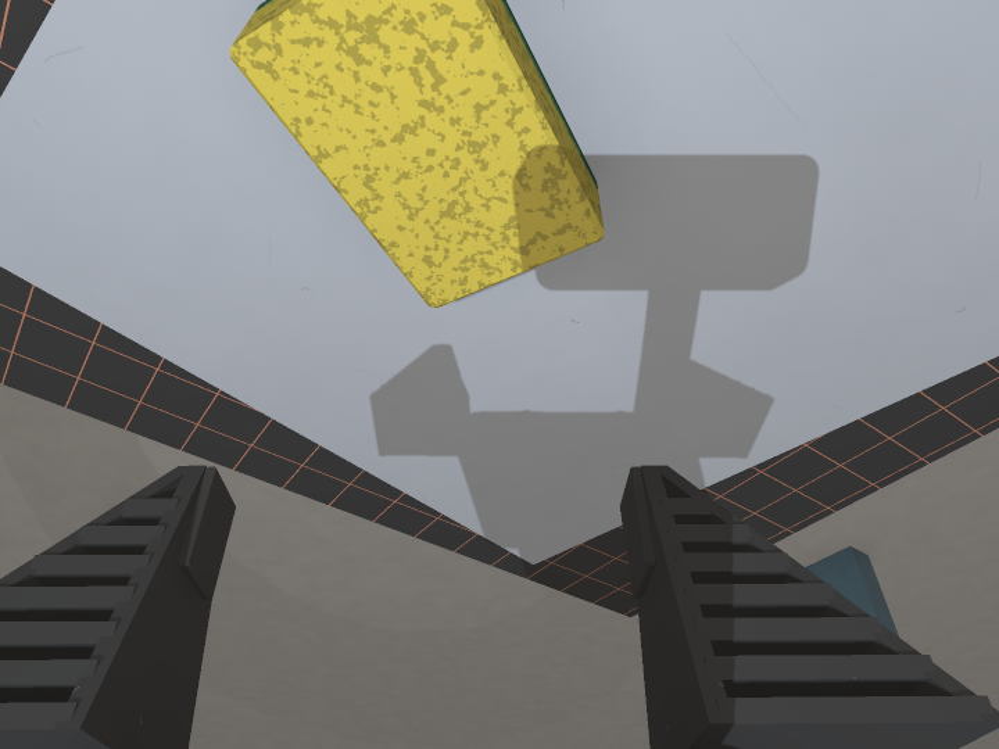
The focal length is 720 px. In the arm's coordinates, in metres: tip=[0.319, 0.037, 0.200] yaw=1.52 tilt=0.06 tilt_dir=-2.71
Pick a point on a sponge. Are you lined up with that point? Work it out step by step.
Sponge: at (429, 132)
Spot straight below the gripper: (464, 118)
Offset right in the image: about -0.011 m
Offset up in the image: about -0.005 m
Image right, in the arm's axes = (cos(yaw), sin(yaw)) = (cos(1.52), sin(1.52)) = (0.051, 0.999)
Image up, in the arm's axes = (-sin(yaw), cos(yaw)) = (-0.999, 0.051)
Move = offset right * image right + offset up * image up = -0.011 * (0.051, 0.999) + (-0.005) * (-0.999, 0.051) = (0.004, -0.011) m
Target = tip + move = (0.319, 0.037) + (0.004, -0.011) = (0.323, 0.026) m
Distance to move = sqrt(0.004^2 + (-0.011)^2) = 0.012 m
Lined up (within 0.02 m)? 0.012 < 0.02, so yes
